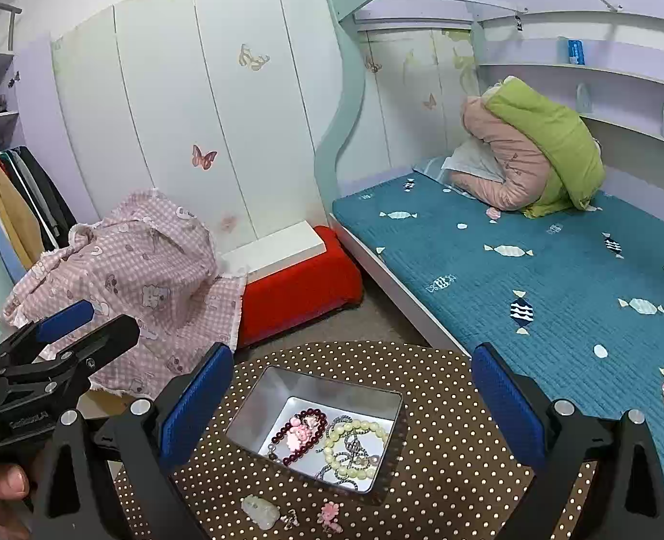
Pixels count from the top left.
### How far back from the lens is the spot at pixel (522,363)?
541 mm

### How far back from the lens is the spot at pixel (545,209)?
953 mm

### How far back from the lens is the spot at pixel (162,159)?
1153 mm

### How far back from the lens is the rectangular silver metal tin at (275,399)?
301 mm

### How far back from the lens is the spot at pixel (329,197)?
1498 mm

### How far back from the lens is the spot at pixel (449,190)?
1315 mm

### Say the depth of the spot at pixel (390,45).
1188 mm

